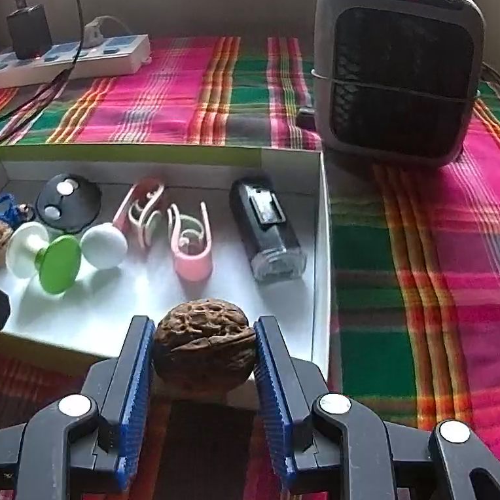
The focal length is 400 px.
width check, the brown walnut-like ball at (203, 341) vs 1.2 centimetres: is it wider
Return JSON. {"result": true}
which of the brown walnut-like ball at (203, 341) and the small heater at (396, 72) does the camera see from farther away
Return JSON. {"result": "small heater"}
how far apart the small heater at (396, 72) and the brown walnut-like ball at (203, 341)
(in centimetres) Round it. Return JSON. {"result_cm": 22}
